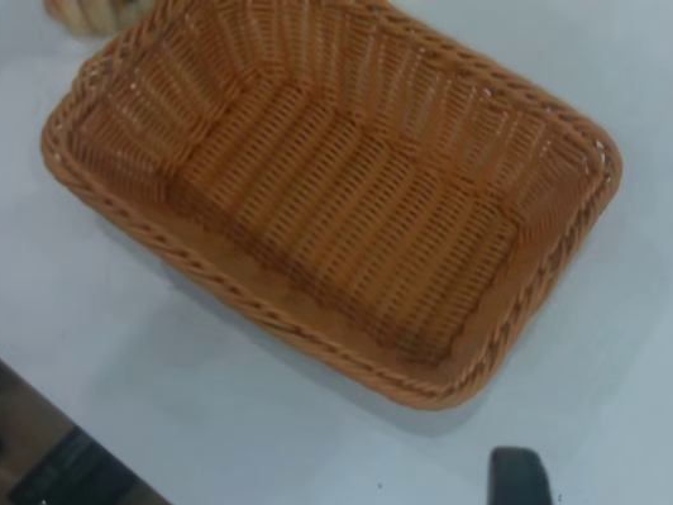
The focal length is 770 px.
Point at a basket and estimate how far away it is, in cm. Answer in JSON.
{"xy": [333, 342], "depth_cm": 41.2}
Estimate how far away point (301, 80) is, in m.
0.540
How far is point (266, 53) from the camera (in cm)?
53.5
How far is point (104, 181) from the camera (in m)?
0.452
